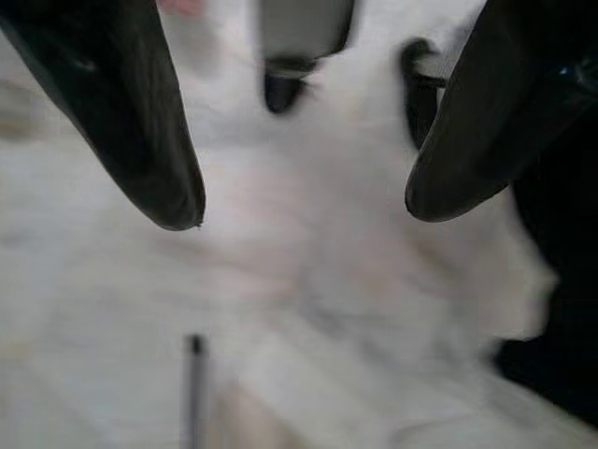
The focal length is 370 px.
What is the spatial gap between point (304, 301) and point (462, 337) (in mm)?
326

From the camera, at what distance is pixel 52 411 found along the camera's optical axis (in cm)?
70.6

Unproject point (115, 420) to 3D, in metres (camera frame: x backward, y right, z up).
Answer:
(-0.684, -0.339, -0.351)

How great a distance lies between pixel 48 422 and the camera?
2.322ft

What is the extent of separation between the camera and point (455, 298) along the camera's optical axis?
0.71 metres

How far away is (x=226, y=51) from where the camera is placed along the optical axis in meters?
0.56

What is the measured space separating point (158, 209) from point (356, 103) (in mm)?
573

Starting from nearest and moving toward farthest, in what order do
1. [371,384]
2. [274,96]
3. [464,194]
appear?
[464,194], [274,96], [371,384]

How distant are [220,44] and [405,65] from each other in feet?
0.96

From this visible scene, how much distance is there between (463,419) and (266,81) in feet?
2.36

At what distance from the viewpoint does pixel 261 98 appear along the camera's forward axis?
1.905 ft

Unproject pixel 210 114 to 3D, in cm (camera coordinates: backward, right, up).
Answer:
(-57.5, -13.6, 17.9)

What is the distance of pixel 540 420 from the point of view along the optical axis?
734 millimetres

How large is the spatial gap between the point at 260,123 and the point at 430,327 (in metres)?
0.48

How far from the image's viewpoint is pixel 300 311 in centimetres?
63.2

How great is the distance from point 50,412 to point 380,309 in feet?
2.15

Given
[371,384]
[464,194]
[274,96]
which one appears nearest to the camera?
[464,194]

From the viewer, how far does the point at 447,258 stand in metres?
0.70

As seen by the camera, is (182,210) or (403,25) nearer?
(182,210)

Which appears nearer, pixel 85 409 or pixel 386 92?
pixel 386 92

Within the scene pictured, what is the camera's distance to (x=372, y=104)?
0.60 meters

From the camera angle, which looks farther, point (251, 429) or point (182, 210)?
point (251, 429)

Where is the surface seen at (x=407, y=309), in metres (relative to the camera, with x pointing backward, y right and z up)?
(-0.695, 0.204, -0.147)
